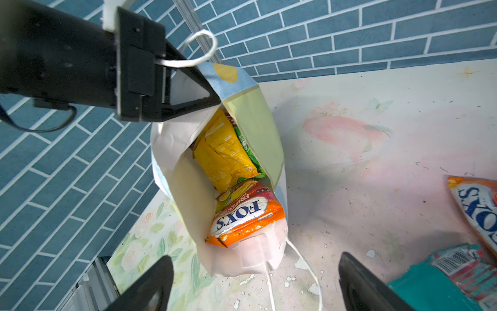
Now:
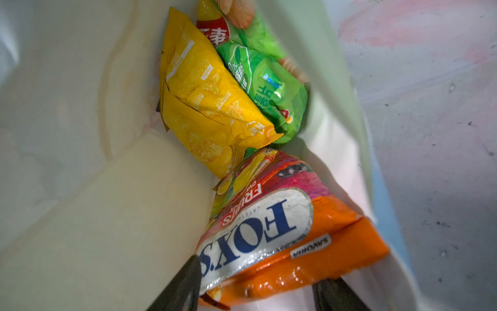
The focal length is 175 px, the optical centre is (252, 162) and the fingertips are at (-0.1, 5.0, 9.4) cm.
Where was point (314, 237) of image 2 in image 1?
[267, 213]
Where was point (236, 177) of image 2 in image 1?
[233, 192]
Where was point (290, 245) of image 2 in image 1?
[258, 215]
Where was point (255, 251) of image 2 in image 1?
[244, 217]
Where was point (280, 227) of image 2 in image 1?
[255, 209]
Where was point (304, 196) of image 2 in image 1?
[266, 199]
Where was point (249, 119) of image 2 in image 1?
[245, 163]
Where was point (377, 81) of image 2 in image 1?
[315, 158]
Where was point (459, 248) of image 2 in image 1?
[331, 243]
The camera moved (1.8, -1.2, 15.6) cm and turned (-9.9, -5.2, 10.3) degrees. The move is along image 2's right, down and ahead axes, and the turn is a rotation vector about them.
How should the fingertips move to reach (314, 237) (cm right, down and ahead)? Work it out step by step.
In image 1: (267, 213)
Lens distortion: small, but non-square pixels can throw off triangulation
Depth by eye ≈ 7.5 cm
Right of the camera ≈ 2.7 cm
Down from the camera ≈ 3.0 cm
Offset = (right, down, depth) - fingertips = (2.7, 3.0, 7.5) - (-0.1, 5.0, 9.4) = (2.8, -2.0, -1.9) cm
Between the fingers? no
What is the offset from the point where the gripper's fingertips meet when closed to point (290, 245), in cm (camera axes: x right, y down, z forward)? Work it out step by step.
In image 1: (258, 215)
Lens distortion: small, but non-square pixels can throw off triangulation
Depth by eye ≈ 7.9 cm
Right of the camera ≈ 1.7 cm
Down from the camera ≈ 3.5 cm
Offset = (right, down, depth) - fingertips = (1.7, 3.5, 7.9) - (-0.1, 5.0, 9.4) = (1.8, -1.5, -1.5) cm
Between the fingers? no
